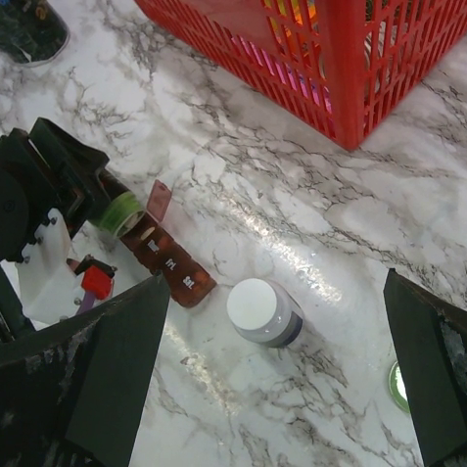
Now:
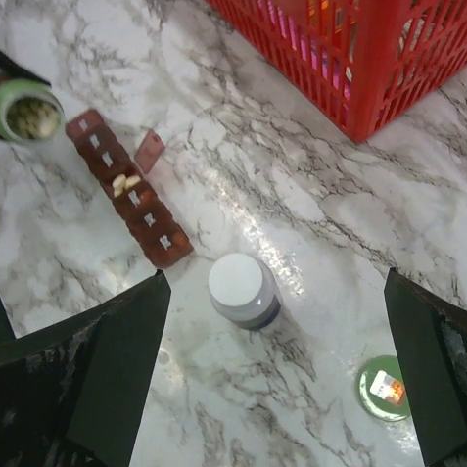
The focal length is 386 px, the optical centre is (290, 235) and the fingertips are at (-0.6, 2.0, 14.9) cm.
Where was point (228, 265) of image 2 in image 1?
[243, 291]
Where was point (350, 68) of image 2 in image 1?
[325, 85]
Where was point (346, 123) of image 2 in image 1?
[335, 134]
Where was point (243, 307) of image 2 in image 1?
[264, 328]
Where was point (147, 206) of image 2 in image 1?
[166, 251]
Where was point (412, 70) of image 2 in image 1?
[387, 74]
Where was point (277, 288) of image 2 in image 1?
[295, 304]
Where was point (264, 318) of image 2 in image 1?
[288, 335]
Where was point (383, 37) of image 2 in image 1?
[347, 54]
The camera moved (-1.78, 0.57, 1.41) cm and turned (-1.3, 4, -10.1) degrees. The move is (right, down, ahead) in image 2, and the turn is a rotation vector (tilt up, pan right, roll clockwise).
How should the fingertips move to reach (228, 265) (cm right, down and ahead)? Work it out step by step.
In image 1: (243, 291)
Lens distortion: small
Without the rotation = (243, 291) rotated by (1.3, -4, 10.1) degrees = (207, 271)
Parallax in x = 207 − 228 = -21 px
Pixels from centre = 207 − 290 = -83 px
Depth = (focal length × move right − pixels from centre × move ahead) / parallax = (386 × (-1.78) − (-83) × 1.41) / (-21) = (-687.08 − (-117.03)) / (-21) = -570.05 / (-21) = 27.1 cm
Right of the camera = (x − centre x) × depth / focal length = (228 − 290) × 27.1 / 386 = -4.4 cm
Down from the camera = (y − centre y) × depth / focal length = (265 − 235) × 27.1 / 386 = 2.1 cm
Offset = (right, down, depth) − fingertips = (-4.4, 2.1, 27.1) − (-0.6, 2.0, 14.9) = (-3.8, 0.1, 12.2) cm
Between the fingers? no
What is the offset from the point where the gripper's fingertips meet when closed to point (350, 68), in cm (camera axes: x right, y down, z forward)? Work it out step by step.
In image 1: (325, 85)
Lens distortion: small
Without the rotation = (325, 85) rotated by (1.3, -4, 10.1) degrees = (325, 82)
Parallax in x = 325 − 350 = -25 px
Pixels from centre = 325 − 290 = 35 px
Depth = (focal length × move right − pixels from centre × move ahead) / parallax = (386 × (-1.78) − 35 × 1.41) / (-25) = (-687.08 − 49.35) / (-25) = -736.43 / (-25) = 29.5 cm
Right of the camera = (x − centre x) × depth / focal length = (350 − 290) × 29.5 / 386 = 4.6 cm
Down from the camera = (y − centre y) × depth / focal length = (68 − 235) × 29.5 / 386 = -12.8 cm
Offset = (right, down, depth) − fingertips = (4.6, -12.8, 29.5) − (-0.6, 2.0, 14.9) = (5.2, -14.8, 14.6) cm
Between the fingers? no
